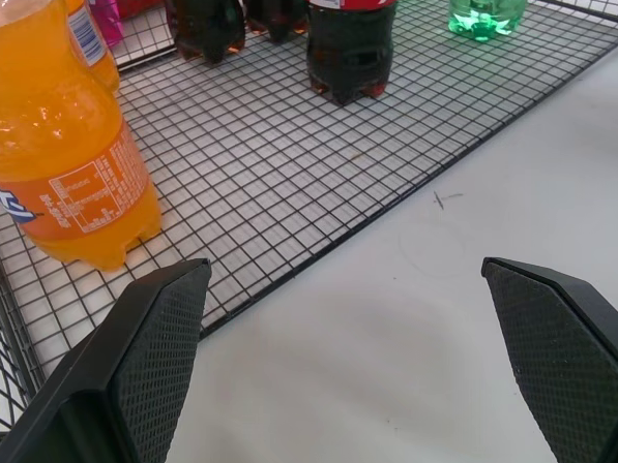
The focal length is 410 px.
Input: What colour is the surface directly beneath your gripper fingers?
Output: White
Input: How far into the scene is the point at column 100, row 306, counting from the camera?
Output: The photo places the point at column 100, row 306 at a depth of 19.6 centimetres.
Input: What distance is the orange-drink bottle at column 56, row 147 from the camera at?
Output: The distance between the lens and the orange-drink bottle at column 56, row 147 is 15.9 centimetres.
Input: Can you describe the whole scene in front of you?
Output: A black wire mesh rack sits on a white surface, holding several plastic drink bottles. Bottles with orange contents stand at the left, dark ones are at the back, and a green one is at the upper right. My two dark gripper fingers are visible at the lower left and right, with nothing held between them.
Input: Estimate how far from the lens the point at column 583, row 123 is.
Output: Along the camera's viewing axis, the point at column 583, row 123 is 25.9 centimetres out.
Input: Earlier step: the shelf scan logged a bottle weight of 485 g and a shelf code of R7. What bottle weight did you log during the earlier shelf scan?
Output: 485 g
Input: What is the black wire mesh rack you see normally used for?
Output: Holding or displaying items
